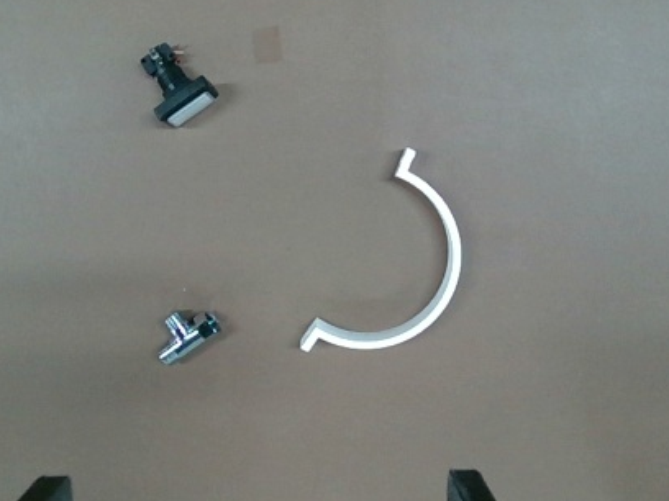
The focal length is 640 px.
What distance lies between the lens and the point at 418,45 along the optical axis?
1.754 ft

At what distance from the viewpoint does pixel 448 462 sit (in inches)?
22.96

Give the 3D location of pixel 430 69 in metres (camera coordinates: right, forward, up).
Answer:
(0.080, 0.537, 0.152)

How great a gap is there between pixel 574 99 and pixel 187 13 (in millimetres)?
334

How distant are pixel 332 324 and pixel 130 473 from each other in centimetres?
23.7

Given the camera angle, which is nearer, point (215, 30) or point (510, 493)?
point (215, 30)

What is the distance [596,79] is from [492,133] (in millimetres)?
95

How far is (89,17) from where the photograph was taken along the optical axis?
529 millimetres

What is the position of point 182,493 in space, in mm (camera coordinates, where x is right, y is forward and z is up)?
(-142, 586, -228)

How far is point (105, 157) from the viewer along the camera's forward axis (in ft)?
1.788

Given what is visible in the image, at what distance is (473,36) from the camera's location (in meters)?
0.534

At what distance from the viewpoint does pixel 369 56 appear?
21.08 inches

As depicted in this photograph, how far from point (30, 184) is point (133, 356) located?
179 millimetres

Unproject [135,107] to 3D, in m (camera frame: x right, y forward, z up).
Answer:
(-0.172, 0.539, 0.124)

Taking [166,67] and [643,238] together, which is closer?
[166,67]

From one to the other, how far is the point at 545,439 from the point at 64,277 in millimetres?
456

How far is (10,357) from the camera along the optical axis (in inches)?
22.37

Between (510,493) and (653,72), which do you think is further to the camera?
(510,493)

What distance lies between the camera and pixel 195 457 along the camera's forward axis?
0.582 meters

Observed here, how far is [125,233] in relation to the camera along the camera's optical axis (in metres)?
0.554

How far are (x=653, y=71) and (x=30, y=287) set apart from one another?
0.570 m
